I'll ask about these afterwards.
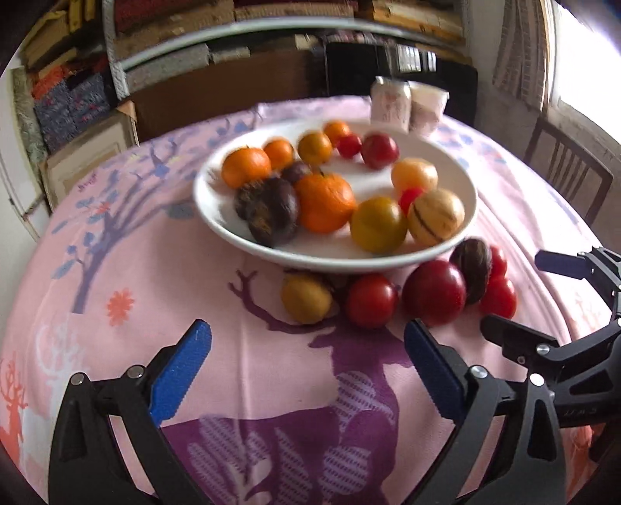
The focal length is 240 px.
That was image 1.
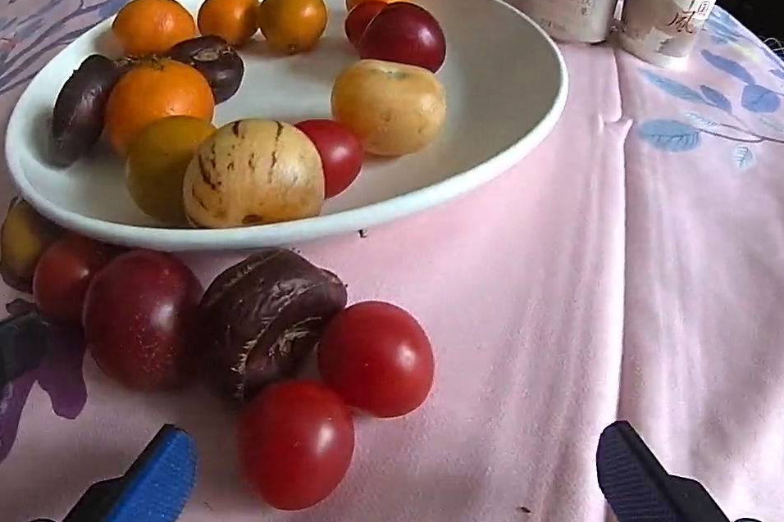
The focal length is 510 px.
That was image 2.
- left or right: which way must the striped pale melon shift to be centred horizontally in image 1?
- Left
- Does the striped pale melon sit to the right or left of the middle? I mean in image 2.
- Left
